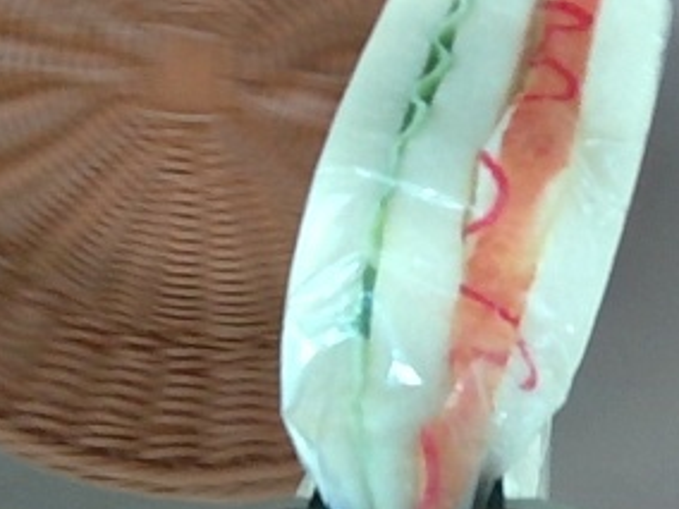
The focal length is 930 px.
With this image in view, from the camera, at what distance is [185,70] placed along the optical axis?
0.339 m

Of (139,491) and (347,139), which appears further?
(139,491)

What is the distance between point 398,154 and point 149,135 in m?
0.216

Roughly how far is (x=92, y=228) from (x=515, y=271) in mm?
254

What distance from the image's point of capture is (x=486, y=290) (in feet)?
0.472

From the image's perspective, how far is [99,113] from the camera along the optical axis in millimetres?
352

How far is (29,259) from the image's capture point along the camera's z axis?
1.232ft

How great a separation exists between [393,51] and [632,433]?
26.1 centimetres

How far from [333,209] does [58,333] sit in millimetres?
250

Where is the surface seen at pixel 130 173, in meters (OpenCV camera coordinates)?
(-0.076, -0.031, 0.359)

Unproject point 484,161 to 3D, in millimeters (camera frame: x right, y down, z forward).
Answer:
(24, -15, 150)

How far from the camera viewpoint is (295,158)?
34.3 cm

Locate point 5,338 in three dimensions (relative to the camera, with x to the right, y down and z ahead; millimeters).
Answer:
(-121, 30, 371)

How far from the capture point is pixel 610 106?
5.92 inches

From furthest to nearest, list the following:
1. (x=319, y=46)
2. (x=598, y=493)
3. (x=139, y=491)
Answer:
(x=598, y=493)
(x=139, y=491)
(x=319, y=46)

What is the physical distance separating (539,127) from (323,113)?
189 mm

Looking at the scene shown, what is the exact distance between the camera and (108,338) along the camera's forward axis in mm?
377

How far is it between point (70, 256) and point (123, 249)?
0.020m

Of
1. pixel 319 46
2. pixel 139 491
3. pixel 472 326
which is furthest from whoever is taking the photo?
pixel 139 491

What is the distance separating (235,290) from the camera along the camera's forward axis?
1.203ft

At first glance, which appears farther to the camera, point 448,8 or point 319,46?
point 319,46

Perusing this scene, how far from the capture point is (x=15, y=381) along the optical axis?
36.5cm
